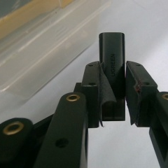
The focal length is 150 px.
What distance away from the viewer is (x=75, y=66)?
208 mm

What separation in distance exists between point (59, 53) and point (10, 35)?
0.337 ft

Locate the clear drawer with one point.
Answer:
[27, 45]

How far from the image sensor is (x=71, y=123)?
6.0 cm

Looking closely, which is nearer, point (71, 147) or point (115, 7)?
point (71, 147)

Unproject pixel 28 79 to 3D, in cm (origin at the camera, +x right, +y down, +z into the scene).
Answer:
(-5.1, -0.4, 15.0)

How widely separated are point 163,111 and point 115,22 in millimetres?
199

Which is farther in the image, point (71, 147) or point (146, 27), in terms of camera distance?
point (146, 27)

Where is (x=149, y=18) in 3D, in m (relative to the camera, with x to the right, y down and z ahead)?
(0.104, -0.105, 0.230)

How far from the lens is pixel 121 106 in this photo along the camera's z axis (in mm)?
94

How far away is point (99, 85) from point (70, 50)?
0.321ft

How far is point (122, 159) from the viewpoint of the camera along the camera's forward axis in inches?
6.53

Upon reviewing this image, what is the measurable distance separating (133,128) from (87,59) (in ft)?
0.352

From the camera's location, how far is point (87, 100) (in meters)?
0.079

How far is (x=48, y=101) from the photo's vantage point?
0.631 feet

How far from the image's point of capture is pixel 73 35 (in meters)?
0.148

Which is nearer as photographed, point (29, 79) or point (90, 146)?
point (29, 79)

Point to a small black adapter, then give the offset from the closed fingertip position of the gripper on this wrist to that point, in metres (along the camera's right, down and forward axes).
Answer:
[113, 57], offset (-0.001, -0.012, -0.010)

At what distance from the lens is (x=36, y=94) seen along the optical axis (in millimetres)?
196
